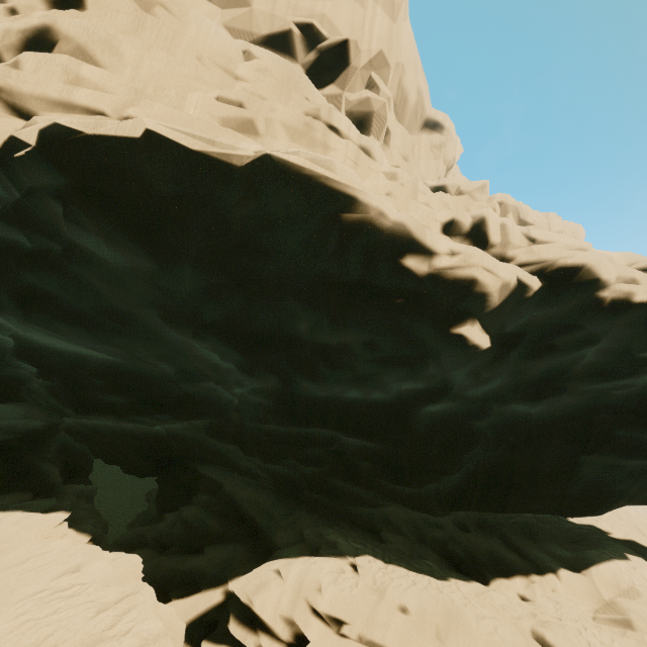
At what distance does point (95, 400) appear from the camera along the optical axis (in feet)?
34.6

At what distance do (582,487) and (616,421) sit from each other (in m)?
3.97

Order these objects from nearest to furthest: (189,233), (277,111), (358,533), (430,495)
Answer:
(189,233) → (277,111) → (430,495) → (358,533)

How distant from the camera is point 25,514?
21.4ft

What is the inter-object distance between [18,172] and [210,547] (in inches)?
401

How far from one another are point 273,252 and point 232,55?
7991 mm

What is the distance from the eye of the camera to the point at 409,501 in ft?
34.6

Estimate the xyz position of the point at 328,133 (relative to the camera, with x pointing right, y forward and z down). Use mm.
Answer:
(134, 9508, -5571)

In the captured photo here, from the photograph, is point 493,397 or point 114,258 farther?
point 493,397

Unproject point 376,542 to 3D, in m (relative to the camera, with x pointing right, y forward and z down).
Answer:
(1.83, 11.12, 7.53)

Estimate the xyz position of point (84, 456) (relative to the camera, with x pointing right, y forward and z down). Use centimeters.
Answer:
(-903, 1222, 502)

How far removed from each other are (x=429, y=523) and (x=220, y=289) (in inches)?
499

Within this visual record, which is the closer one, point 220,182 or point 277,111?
point 220,182

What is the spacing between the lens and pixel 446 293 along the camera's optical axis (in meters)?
6.39

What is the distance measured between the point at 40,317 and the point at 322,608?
8.76m

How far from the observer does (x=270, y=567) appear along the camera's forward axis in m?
7.79

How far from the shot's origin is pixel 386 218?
5.74 m

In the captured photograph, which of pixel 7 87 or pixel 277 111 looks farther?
pixel 277 111

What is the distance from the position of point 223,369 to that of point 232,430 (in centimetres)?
329

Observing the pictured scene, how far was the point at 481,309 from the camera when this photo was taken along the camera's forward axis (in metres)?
6.77

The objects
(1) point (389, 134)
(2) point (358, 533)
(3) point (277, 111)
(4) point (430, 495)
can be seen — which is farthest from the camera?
(1) point (389, 134)

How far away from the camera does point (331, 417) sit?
9031 millimetres

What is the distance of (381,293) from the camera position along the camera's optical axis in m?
6.33
